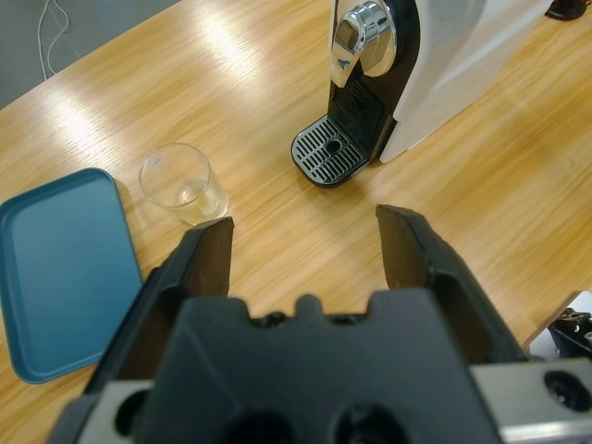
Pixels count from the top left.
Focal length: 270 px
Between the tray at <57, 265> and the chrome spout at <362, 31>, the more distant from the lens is the tray.
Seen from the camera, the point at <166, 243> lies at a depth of 34.9 cm.
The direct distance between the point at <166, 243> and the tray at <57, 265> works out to 13.9 cm.
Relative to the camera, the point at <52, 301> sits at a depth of 33.4 cm.
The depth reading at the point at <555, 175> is 36.3 cm.
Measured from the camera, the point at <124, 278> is 33.7 cm away.
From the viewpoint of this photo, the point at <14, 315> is 32.7 cm away.
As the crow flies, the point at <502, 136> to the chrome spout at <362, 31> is 30.3 cm.
